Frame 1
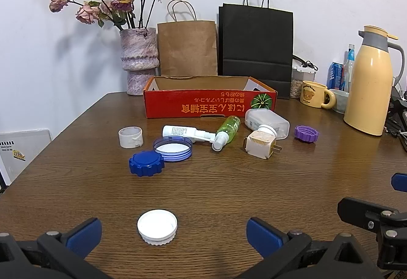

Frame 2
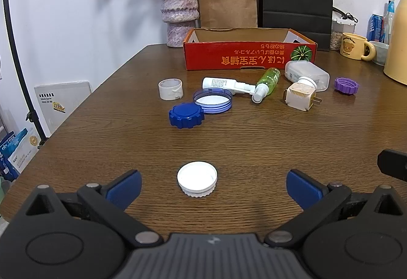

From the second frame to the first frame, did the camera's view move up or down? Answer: up
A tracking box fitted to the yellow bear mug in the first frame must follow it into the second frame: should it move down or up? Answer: up
